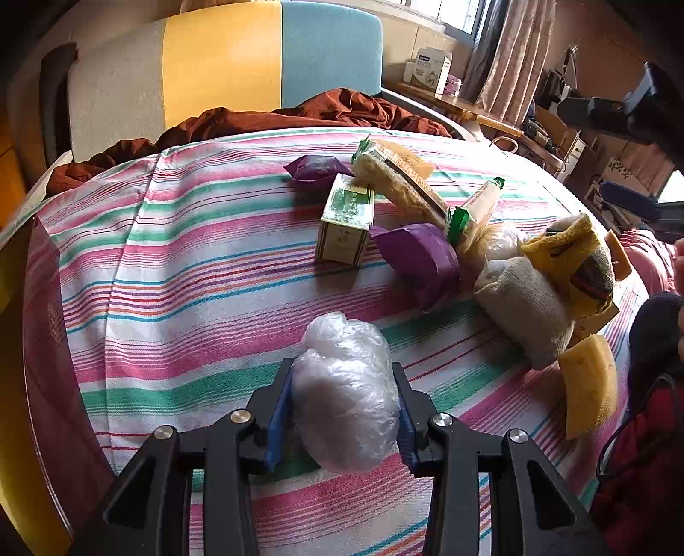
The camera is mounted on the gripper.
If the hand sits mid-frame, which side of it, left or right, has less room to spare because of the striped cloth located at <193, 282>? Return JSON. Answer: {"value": "left"}
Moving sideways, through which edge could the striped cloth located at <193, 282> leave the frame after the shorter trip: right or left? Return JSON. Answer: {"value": "left"}
